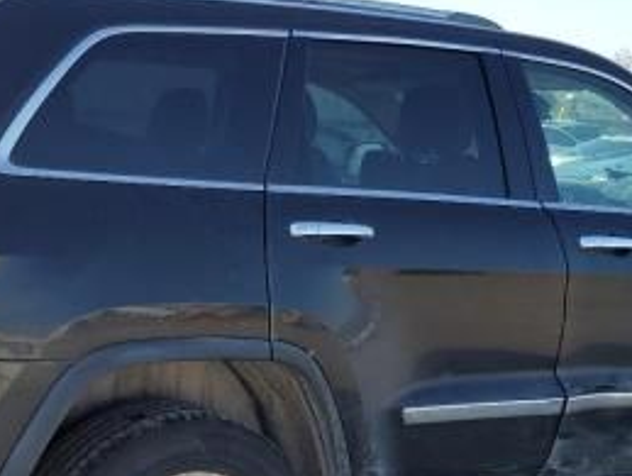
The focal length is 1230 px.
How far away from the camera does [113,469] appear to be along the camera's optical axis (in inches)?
117

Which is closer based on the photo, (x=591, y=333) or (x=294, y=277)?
(x=294, y=277)

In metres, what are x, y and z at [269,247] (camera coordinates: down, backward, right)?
(0.03, -3.24, -0.12)

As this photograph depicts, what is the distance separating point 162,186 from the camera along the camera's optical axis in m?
3.15

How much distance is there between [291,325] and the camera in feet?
10.7

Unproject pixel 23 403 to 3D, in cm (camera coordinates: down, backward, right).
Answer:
(39, -287, -69)

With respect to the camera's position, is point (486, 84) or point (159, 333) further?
point (486, 84)

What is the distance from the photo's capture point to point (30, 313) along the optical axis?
2853 millimetres

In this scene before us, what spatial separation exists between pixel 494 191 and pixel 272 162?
31.2 inches

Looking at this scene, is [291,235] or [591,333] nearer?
[291,235]

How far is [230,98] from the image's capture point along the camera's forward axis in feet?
11.1

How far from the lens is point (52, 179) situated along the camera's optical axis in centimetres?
298

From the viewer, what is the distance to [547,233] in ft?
12.6

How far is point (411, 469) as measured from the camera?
357 cm

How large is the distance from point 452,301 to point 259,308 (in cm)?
66

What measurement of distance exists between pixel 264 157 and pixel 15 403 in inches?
38.3

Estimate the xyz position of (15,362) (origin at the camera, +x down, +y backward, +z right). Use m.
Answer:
(0.29, -2.84, -0.70)

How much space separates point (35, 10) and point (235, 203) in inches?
27.4

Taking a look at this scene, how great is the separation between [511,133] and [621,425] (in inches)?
40.5

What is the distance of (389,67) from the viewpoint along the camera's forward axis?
3.75 metres

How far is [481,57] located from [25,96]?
1543 millimetres
